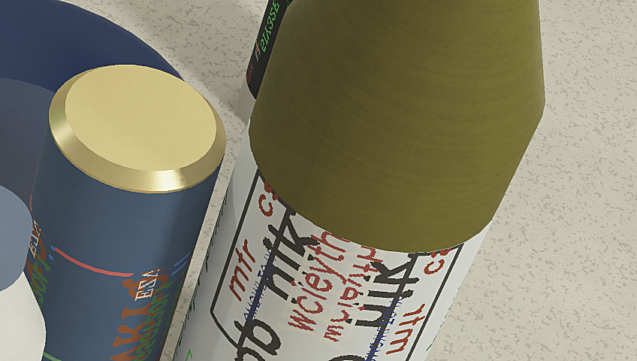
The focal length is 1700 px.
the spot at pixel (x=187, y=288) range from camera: 639 millimetres.
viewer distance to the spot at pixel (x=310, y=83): 444 millimetres.
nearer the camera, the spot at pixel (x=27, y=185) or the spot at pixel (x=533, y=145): The spot at pixel (x=27, y=185).
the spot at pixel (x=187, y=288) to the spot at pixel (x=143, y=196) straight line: 158 millimetres.
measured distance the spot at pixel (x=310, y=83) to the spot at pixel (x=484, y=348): 241 millimetres.
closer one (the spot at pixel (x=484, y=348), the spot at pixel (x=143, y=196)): The spot at pixel (x=143, y=196).
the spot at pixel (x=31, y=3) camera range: 699 millimetres.
